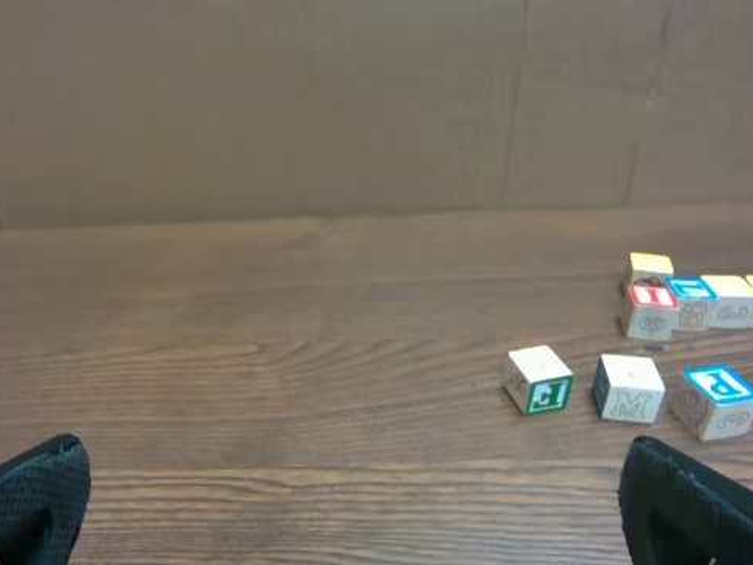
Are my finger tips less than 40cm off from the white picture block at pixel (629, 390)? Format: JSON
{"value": true}

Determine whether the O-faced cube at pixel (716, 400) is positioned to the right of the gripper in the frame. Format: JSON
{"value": true}

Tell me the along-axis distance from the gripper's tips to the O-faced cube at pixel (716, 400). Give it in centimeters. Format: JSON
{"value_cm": 15.7}

